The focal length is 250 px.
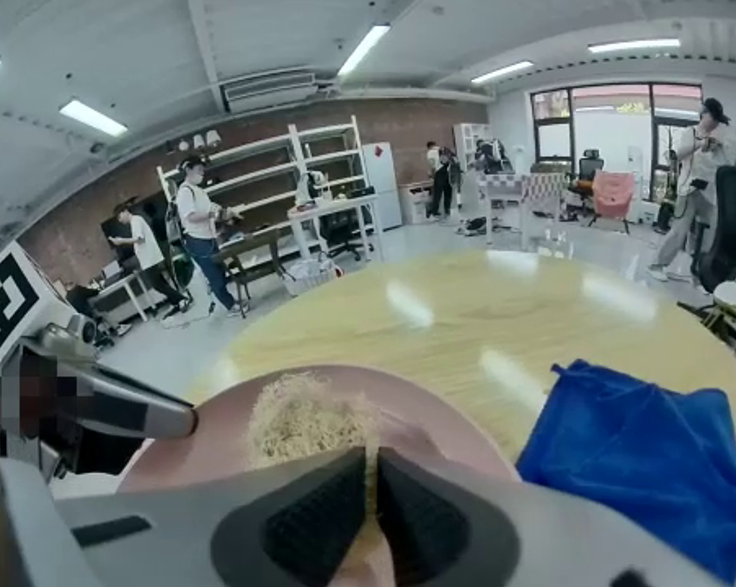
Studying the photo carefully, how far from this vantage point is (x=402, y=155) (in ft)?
15.406

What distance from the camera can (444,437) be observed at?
0.124 m

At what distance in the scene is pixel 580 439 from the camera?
0.103 metres

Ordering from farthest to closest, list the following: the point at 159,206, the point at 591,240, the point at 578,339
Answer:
the point at 159,206, the point at 591,240, the point at 578,339

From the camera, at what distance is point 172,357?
2.037 m

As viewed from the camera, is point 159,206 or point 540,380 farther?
point 159,206

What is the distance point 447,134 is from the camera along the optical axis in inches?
194.01

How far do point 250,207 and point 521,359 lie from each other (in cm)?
432.7

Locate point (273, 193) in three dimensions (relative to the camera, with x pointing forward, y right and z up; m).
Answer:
(3.945, -1.578, 1.716)

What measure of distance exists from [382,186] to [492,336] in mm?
4632

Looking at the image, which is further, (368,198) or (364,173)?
(364,173)

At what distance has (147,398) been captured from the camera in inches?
4.93

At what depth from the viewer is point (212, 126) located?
334.0 cm

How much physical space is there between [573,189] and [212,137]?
6250 mm

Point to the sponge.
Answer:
[304, 410]

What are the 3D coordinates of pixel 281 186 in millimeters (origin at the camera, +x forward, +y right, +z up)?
(3977, -1450, 1835)

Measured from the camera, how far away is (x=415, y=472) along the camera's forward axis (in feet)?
0.252

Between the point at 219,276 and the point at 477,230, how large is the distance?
3310 mm
